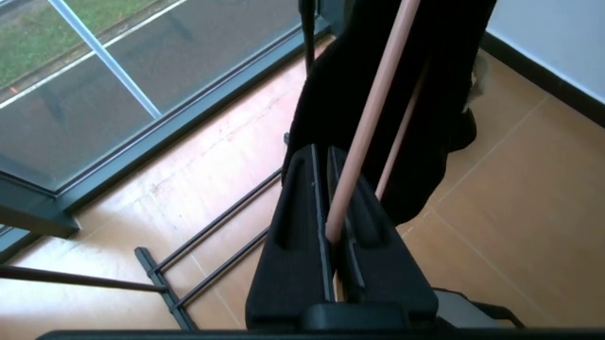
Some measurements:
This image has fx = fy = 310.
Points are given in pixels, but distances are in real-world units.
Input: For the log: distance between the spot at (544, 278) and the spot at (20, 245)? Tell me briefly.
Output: 196.1 cm or so.
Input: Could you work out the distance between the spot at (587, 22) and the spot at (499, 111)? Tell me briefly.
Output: approx 40.9 cm
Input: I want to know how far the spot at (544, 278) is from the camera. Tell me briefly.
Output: 106.6 cm.
